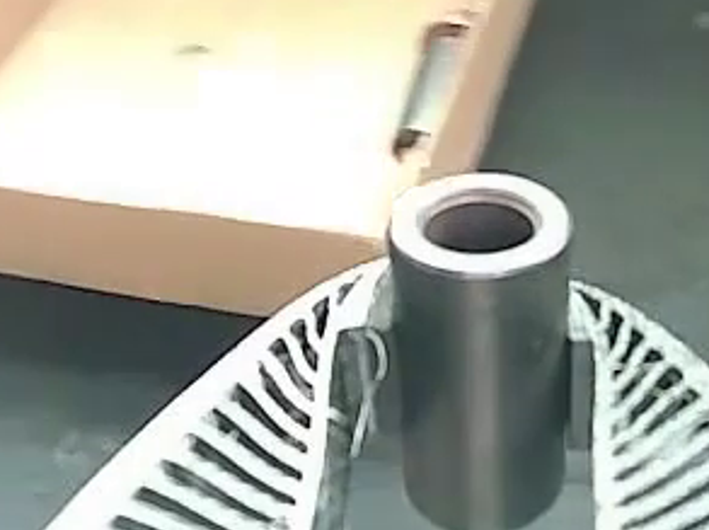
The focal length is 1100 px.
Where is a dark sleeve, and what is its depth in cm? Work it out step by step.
Pixel: (477, 393)
Opposite edges: (393, 354), (569, 354)
Size in the image = 569 - 393 = 176 px
Actual size ≈ 1.9 cm
Distance from the camera = focal length * actual size / size in the image = 1100 * 1.9 / 176 = 11.9 cm
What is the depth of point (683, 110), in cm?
30.7
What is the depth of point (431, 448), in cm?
12.0
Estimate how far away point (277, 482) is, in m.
0.094
